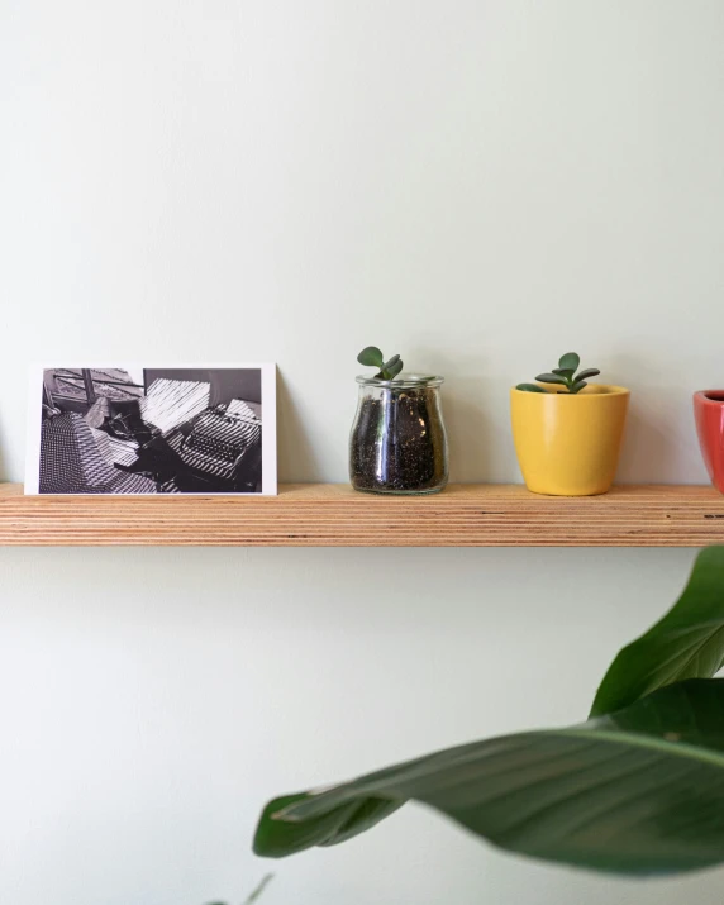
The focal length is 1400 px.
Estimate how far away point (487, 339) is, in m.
0.879
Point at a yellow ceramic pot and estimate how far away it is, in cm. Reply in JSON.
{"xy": [568, 438], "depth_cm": 82.8}
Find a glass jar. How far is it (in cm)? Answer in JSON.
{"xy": [399, 437], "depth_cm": 83.3}
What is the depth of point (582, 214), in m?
0.870
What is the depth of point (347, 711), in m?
0.906
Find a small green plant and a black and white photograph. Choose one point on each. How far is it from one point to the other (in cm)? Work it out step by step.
Small green plant: at (563, 376), depth: about 84.1 cm
Black and white photograph: at (152, 430), depth: about 87.0 cm
Difference in the image plane: about 25.4 cm
Depth difference = 87.0 - 84.1 = 2.9 cm
Total distance = sqrt(difference in the image plane^2 + depth difference^2) = sqrt(25.4^2 + 2.9^2) = 25.6 cm
